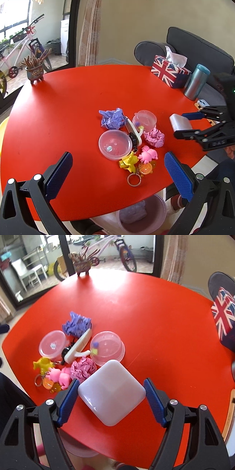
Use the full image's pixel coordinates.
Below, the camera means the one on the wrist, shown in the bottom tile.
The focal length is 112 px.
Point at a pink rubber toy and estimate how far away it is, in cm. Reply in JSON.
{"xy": [60, 377], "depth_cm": 15.8}
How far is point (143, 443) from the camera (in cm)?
11.2
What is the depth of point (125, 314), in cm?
23.5
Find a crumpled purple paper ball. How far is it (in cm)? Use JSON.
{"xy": [77, 326], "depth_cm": 19.0}
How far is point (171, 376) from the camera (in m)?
0.16
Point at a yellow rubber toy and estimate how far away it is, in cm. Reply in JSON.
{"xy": [43, 365], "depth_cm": 16.8}
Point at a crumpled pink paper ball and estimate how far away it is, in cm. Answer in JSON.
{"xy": [84, 369], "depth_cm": 14.6}
